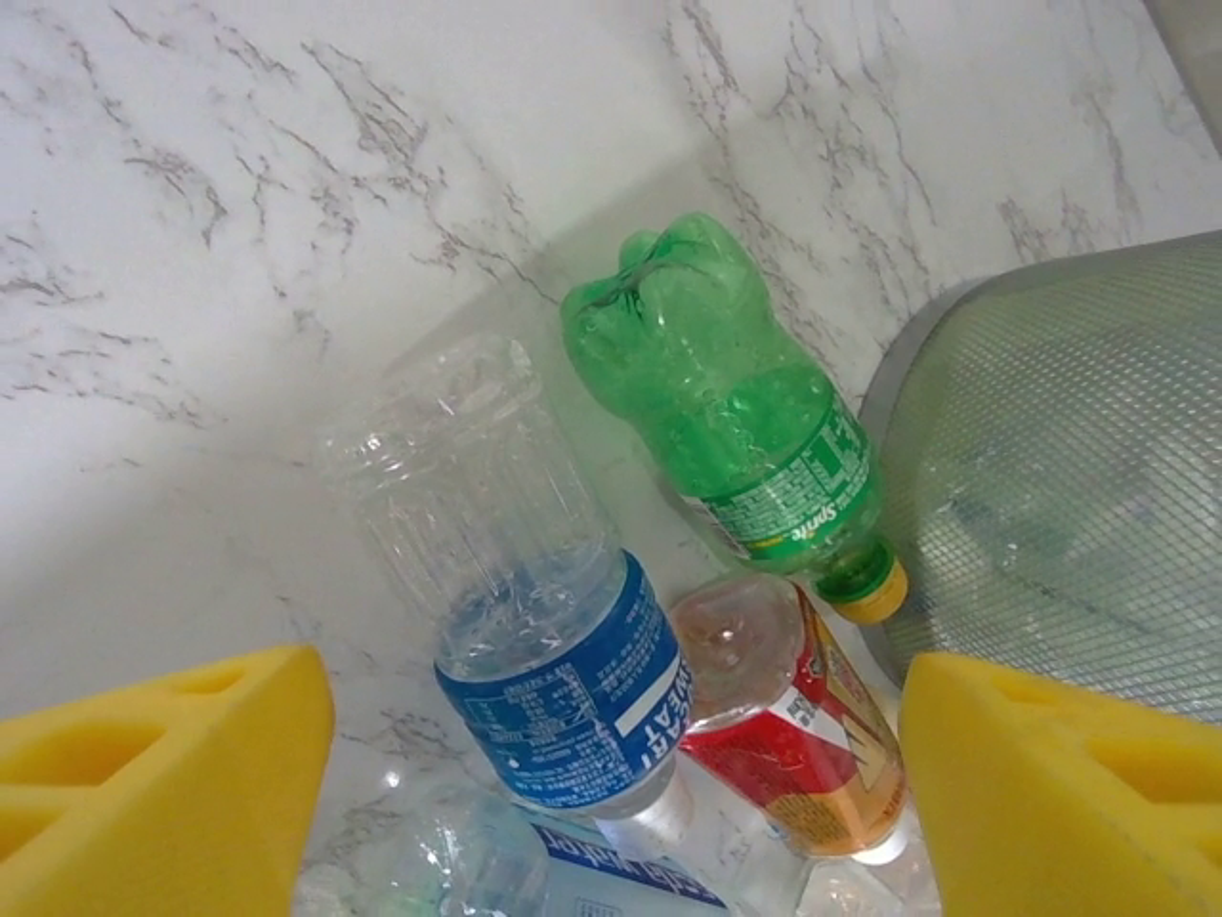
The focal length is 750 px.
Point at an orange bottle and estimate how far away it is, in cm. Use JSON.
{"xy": [787, 725], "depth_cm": 21.9}
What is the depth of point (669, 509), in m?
0.272
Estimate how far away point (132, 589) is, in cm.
18.9
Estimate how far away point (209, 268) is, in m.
0.193
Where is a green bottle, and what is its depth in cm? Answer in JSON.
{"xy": [676, 342], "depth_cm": 20.4}
